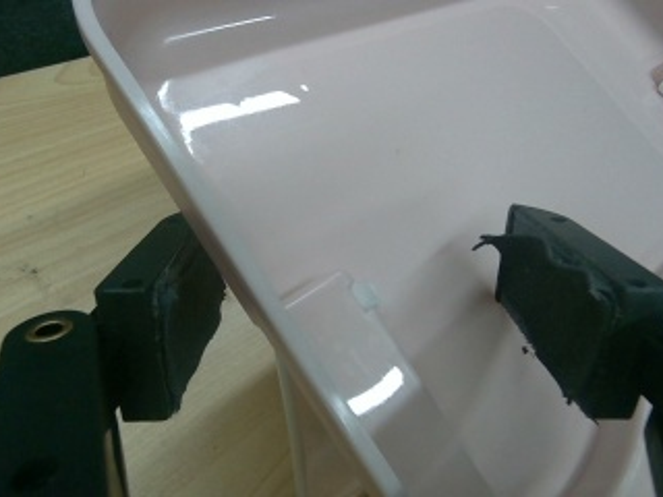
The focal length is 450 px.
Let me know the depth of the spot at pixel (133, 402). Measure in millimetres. 78 millimetres
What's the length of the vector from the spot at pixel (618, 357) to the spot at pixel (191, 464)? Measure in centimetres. 16 centimetres
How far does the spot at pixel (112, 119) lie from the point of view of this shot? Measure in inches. 10 inches
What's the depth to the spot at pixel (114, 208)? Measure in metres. 0.23 metres
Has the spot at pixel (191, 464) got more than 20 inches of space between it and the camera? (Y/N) N
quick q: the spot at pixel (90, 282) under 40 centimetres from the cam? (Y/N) Y
